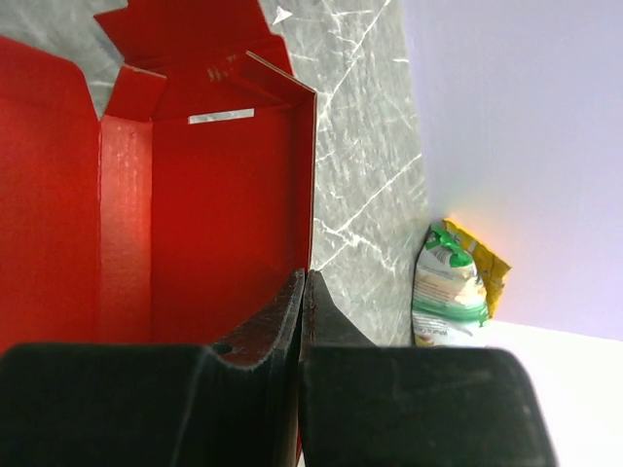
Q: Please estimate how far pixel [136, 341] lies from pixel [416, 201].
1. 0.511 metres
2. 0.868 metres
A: 1
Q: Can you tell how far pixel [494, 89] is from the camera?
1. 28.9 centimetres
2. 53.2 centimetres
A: 2
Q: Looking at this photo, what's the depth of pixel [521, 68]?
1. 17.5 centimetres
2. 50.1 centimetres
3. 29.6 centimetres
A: 2
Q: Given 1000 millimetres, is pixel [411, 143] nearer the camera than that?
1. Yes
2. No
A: 1
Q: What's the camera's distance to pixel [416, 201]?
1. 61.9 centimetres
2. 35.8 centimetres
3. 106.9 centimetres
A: 1
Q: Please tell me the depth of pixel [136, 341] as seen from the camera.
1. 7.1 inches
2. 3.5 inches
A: 1
